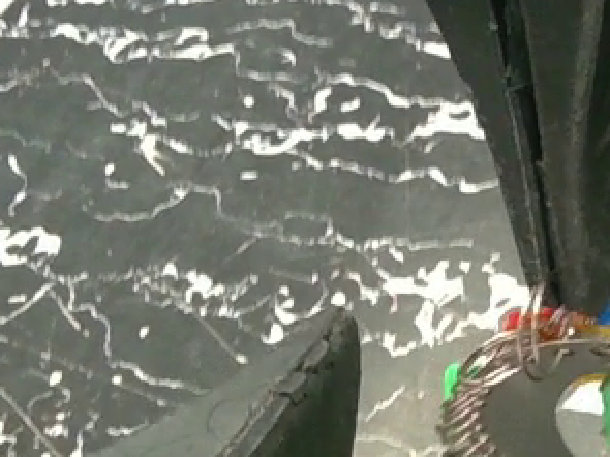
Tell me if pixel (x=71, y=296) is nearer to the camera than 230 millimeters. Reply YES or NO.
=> NO.
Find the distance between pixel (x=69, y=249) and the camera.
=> 534 millimeters.
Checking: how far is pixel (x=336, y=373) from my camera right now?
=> 128 millimeters.
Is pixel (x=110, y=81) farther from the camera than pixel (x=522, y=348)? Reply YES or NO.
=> YES.
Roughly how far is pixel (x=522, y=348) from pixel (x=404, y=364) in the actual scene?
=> 214 millimeters.
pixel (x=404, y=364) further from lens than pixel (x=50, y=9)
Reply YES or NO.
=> NO.
